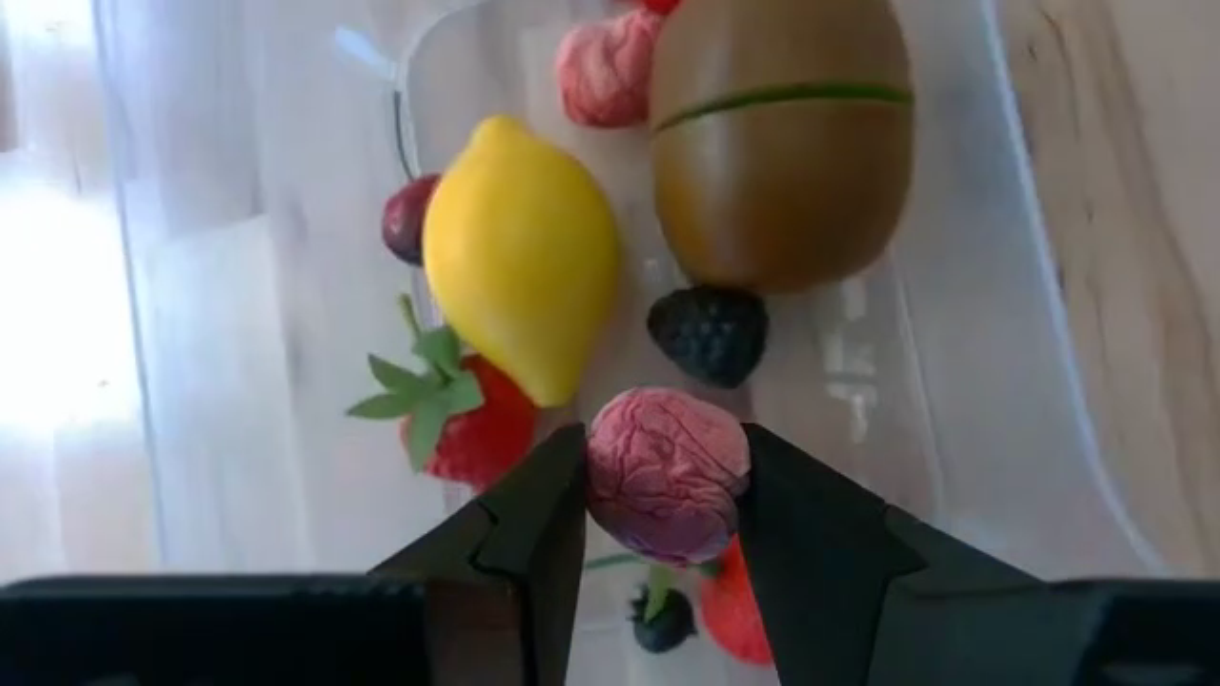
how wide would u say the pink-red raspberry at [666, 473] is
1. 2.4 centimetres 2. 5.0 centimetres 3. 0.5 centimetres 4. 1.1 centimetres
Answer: 1
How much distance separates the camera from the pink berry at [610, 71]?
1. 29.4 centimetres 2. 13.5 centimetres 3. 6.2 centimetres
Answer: 2
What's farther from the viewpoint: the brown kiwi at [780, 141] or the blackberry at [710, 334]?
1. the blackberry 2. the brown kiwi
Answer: 1
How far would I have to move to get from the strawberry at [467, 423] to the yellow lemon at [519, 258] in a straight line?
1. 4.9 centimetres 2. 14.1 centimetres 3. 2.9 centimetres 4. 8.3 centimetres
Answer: 1
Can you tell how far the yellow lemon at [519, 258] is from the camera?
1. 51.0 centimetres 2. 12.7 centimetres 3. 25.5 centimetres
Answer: 2
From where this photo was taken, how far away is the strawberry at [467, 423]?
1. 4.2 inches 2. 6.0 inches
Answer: 2
